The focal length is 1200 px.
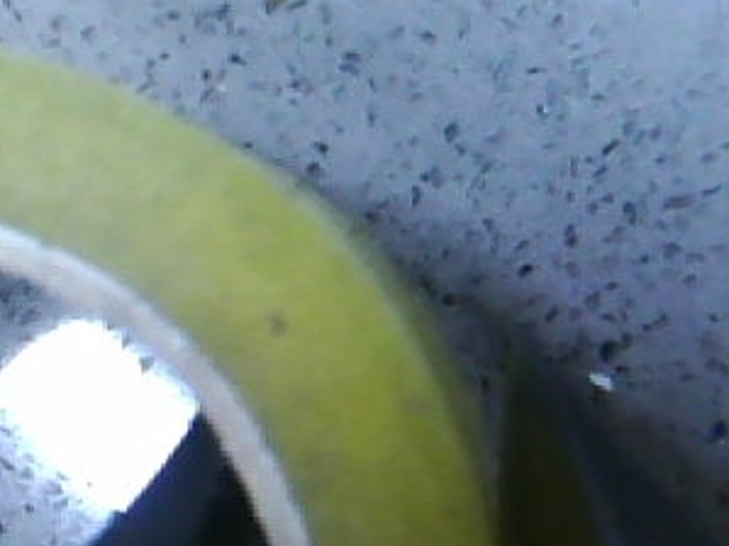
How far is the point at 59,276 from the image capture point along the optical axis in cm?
9.6

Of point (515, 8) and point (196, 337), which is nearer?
point (196, 337)

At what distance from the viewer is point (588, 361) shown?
0.170m

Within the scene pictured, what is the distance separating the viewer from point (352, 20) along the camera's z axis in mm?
173

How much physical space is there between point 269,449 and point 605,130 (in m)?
0.092

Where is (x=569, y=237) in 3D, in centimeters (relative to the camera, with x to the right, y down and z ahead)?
(2.9, -0.5, 17.1)

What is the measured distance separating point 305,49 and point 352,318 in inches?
3.15

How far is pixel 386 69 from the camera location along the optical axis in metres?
0.173

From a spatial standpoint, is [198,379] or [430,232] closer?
[198,379]

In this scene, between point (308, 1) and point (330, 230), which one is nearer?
point (330, 230)

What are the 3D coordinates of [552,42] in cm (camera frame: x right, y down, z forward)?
(2.8, -3.4, 17.3)

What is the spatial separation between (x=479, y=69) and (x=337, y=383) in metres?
0.084

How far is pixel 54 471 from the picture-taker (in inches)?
6.62

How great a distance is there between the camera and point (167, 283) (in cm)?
9.7

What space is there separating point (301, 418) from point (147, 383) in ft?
0.245

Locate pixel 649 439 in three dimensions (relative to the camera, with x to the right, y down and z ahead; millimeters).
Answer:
(39, 23, 169)

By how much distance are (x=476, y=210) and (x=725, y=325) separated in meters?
0.038

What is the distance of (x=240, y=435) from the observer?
0.100 meters

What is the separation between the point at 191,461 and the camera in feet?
0.323

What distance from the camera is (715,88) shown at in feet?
0.567

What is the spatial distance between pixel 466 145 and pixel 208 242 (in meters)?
0.080
